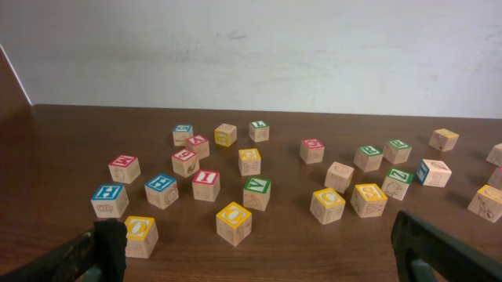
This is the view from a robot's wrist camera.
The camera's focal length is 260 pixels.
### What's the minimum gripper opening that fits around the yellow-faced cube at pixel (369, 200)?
Just about 4.5 centimetres.

